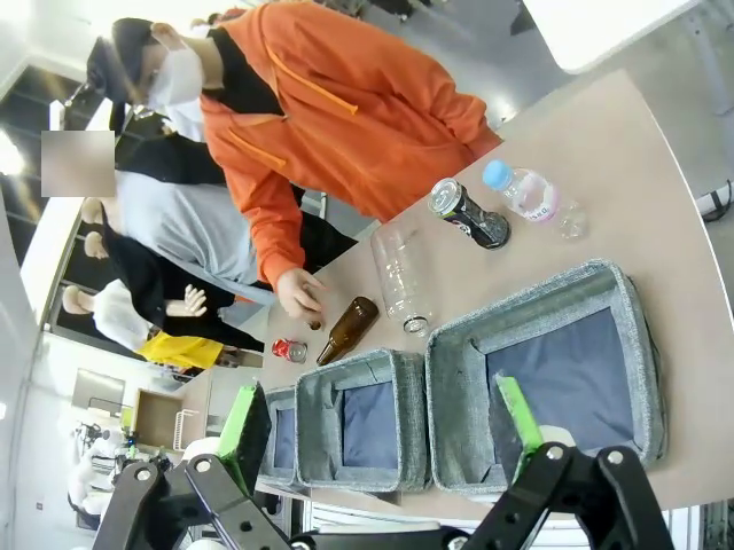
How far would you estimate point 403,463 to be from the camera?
1.836 ft

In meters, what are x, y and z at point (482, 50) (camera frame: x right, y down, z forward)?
(0.670, -1.363, 2.116)

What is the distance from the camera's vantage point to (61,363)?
13.706ft

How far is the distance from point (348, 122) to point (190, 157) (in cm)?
67.2

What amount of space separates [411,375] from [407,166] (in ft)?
1.32

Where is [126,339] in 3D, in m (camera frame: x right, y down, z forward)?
(-1.401, 0.327, 2.129)

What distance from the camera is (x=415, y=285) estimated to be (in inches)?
29.91

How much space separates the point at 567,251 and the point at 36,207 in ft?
18.16

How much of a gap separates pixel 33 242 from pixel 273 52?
17.494 feet

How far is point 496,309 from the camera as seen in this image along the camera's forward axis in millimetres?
505

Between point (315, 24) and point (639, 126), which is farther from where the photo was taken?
point (315, 24)

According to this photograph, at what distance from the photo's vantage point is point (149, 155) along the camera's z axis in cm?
110.8

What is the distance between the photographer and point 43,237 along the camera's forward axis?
416.9 cm

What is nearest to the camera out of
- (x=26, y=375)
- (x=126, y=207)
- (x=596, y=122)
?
(x=596, y=122)

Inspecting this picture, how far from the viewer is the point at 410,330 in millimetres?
731

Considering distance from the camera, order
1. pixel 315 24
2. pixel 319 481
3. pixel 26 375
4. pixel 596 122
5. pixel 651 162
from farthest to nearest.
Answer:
1. pixel 26 375
2. pixel 319 481
3. pixel 315 24
4. pixel 596 122
5. pixel 651 162

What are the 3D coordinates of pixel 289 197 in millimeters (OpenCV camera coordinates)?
(-181, -199, 938)

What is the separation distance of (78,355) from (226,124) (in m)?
5.19

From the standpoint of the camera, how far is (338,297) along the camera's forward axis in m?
0.98

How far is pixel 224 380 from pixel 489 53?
7.941ft

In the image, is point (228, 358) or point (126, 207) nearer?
point (126, 207)

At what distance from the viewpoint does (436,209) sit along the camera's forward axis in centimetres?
56.9
